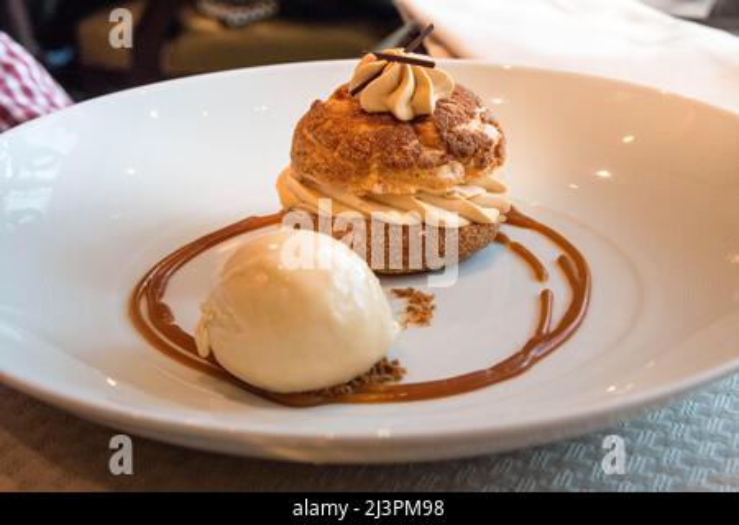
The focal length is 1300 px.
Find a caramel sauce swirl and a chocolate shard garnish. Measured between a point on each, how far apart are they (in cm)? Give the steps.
Caramel sauce swirl: at (506, 369), depth ≈ 38.1 cm
Chocolate shard garnish: at (399, 58), depth ≈ 44.3 cm
Offset in the image plane ≈ 10.5 cm
Depth offset = 44.3 - 38.1 = 6.2 cm
Total distance = sqrt(offset in the image plane^2 + depth offset^2) = sqrt(10.5^2 + 6.2^2) = 12.2 cm
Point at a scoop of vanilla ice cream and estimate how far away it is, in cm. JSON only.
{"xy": [296, 314], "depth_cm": 35.9}
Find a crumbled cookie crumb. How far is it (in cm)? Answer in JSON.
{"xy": [367, 379], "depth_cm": 37.2}
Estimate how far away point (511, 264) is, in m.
0.445
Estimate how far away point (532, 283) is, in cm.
43.2
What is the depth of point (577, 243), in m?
0.457
